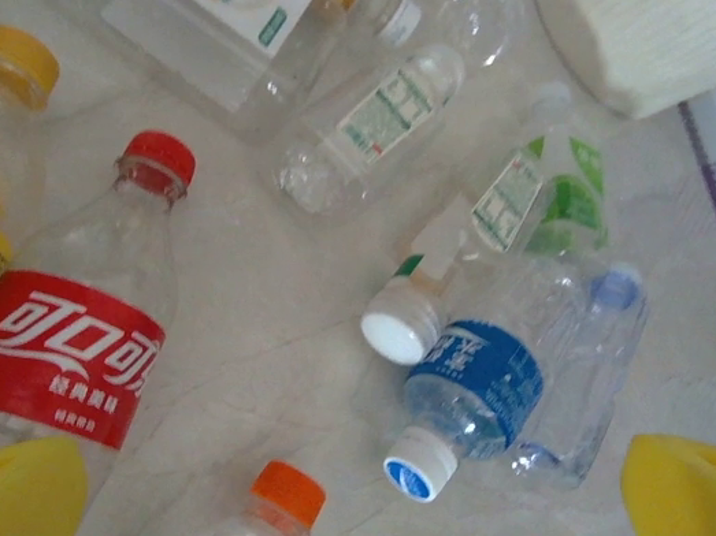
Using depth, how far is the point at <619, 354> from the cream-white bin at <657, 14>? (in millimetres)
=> About 290mm.
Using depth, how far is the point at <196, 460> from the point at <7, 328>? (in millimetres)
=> About 106mm.
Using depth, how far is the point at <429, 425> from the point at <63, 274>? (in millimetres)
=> About 181mm.
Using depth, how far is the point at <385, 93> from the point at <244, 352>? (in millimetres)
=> About 154mm.
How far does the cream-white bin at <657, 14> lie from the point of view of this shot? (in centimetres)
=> The camera is 44.4cm from the cream-white bin at <657, 14>.
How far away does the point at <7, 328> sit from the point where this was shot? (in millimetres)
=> I'd estimate 167mm.
